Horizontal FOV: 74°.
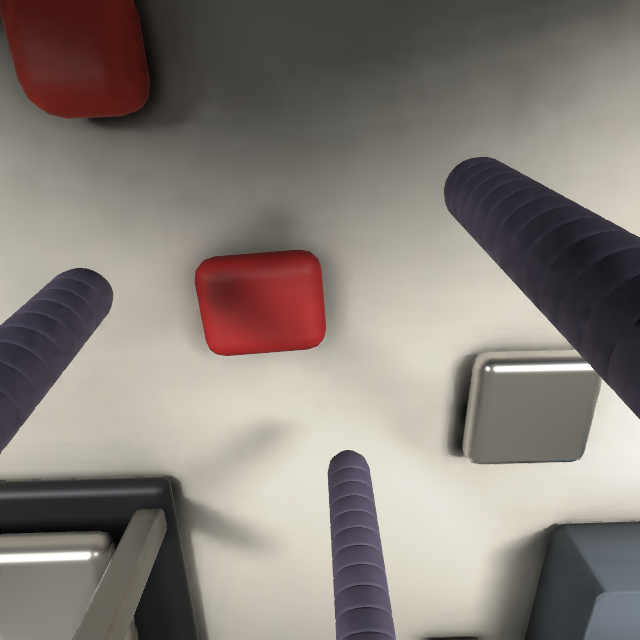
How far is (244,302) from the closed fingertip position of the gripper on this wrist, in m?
0.045

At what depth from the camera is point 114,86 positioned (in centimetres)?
14.6

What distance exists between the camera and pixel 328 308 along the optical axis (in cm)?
20.1

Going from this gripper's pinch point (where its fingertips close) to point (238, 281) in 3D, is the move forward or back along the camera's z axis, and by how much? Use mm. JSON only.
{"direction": "forward", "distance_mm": 32}

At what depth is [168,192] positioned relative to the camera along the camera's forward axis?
0.593ft

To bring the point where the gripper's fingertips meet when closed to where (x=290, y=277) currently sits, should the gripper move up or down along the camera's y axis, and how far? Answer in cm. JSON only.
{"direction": "up", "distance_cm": 2.0}

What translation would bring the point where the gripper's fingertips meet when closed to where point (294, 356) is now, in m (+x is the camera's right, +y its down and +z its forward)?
(-0.007, 0.016, 0.069)

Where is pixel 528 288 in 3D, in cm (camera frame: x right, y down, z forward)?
(3.4, -0.5, 6.9)

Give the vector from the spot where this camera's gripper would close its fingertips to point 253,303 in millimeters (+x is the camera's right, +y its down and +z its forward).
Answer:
(-22, -9, 36)

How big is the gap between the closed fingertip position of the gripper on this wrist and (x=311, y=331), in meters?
0.042

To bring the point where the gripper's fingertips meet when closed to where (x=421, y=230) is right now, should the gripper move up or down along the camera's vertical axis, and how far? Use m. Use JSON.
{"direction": "up", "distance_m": 0.042}

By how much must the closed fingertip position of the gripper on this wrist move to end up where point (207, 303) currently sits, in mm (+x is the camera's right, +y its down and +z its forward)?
(-41, -9, 36)

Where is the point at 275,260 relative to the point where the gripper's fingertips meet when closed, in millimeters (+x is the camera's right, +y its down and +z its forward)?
(-12, -27, 33)

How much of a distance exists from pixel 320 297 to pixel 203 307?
1.96 inches

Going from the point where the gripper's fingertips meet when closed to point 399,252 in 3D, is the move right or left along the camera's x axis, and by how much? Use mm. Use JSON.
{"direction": "right", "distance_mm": 42}

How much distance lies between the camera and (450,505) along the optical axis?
0.248 m

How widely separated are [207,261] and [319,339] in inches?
2.30

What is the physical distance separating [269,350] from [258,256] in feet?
0.137

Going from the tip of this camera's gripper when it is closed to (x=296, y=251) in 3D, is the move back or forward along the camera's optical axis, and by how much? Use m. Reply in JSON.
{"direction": "forward", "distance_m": 0.037}

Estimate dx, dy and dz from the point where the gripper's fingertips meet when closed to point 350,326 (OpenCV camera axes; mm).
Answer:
(21, 1, 64)
